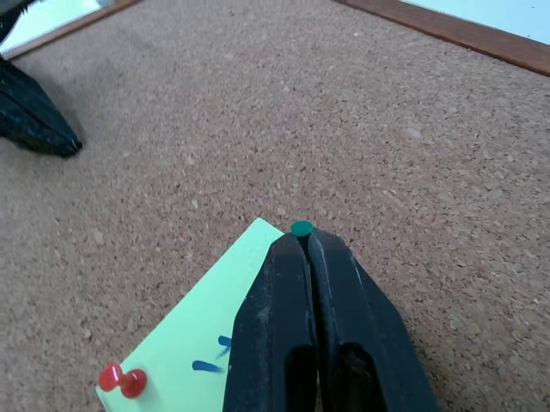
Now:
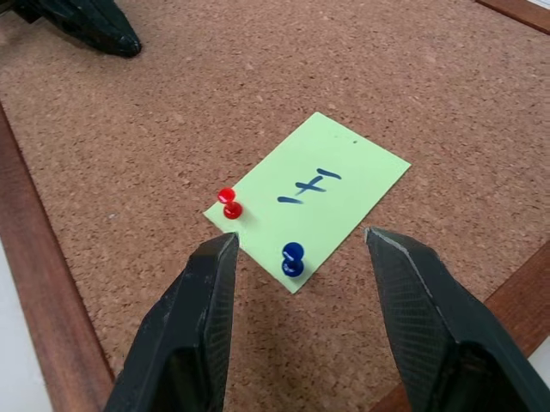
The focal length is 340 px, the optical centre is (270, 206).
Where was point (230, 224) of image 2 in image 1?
[126, 408]
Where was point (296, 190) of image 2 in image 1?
[217, 350]
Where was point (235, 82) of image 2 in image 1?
[170, 184]
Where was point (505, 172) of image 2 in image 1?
[526, 315]
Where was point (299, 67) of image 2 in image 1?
[247, 157]
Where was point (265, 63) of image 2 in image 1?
[208, 155]
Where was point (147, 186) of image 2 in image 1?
[41, 341]
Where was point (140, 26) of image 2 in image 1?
[85, 117]
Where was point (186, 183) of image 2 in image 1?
[86, 336]
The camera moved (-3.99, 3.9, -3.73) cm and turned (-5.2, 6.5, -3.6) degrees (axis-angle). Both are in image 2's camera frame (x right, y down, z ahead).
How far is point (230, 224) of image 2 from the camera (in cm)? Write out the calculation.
Match in image 1: (126, 408)
Lens distortion: small
Without the rotation = (126, 408) rotated by (5.2, -6.5, 3.6) degrees = (75, 368)
Shift in x = 75 - 230 = -155 px
Pixels from centre = 75 - 270 = -195 px
Depth = (focal length * move right - pixels from centre * move ahead) / shift = (340 * (-3.99) - (-195) * (-3.73)) / (-155) = (-1356.6 - 727.35) / (-155) = -2083.95 / (-155) = 13.4 cm
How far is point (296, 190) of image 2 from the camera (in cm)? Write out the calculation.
Match in image 1: (217, 350)
Lens distortion: small
Without the rotation = (217, 350) rotated by (5.2, -6.5, 3.6) degrees = (171, 313)
Shift in x = 171 - 296 = -125 px
Pixels from centre = 171 - 270 = -99 px
Depth = (focal length * move right - pixels from centre * move ahead) / shift = (340 * (-3.99) - (-99) * (-3.73)) / (-125) = (-1356.6 - 369.27) / (-125) = -1725.87 / (-125) = 13.8 cm
